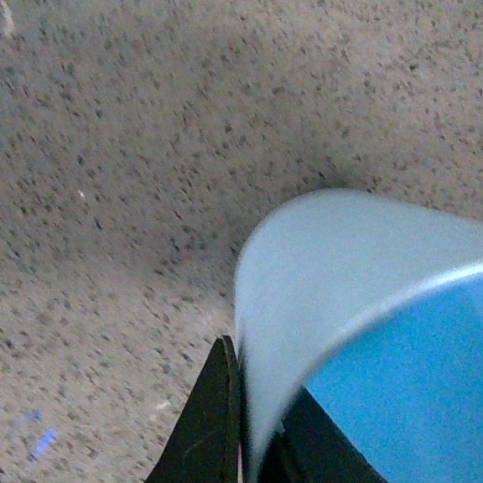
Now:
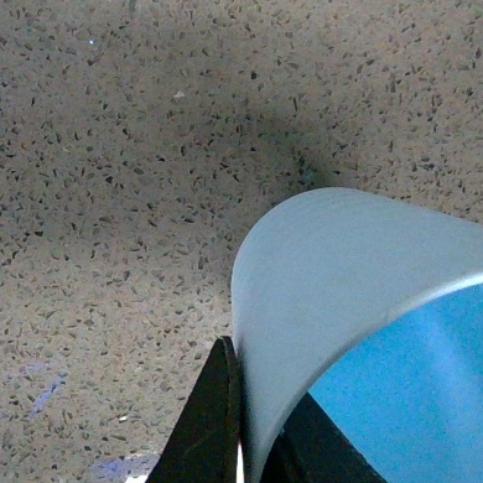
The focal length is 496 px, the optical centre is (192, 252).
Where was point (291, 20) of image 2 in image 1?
out of view
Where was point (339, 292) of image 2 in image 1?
moved
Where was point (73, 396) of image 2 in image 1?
out of view
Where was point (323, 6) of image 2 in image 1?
out of view
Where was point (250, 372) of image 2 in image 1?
on the gripper
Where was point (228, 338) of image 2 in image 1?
on the gripper
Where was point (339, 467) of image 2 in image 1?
on the gripper
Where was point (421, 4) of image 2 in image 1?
out of view
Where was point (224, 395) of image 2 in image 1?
on the gripper
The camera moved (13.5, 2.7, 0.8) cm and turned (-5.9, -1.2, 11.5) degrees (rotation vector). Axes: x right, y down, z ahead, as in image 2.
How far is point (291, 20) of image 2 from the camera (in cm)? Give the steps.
Match in image 1: out of view, so can't triangulate
Depth by eye ≈ 16.7 cm
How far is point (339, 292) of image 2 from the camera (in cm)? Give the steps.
Match in image 1: it moved, so can't triangulate
Depth by eye ≈ 7.7 cm
